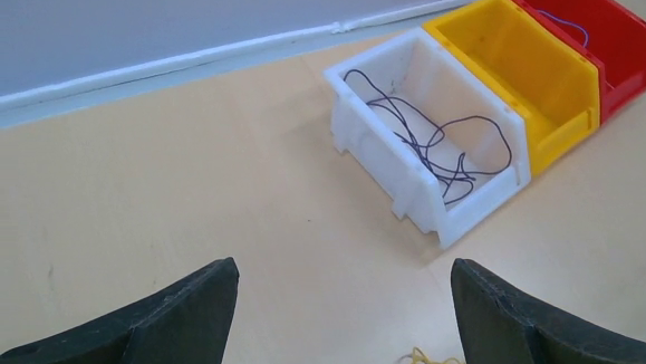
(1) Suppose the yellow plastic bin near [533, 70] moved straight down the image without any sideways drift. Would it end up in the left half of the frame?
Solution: No
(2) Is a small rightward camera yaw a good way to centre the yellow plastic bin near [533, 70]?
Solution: Yes
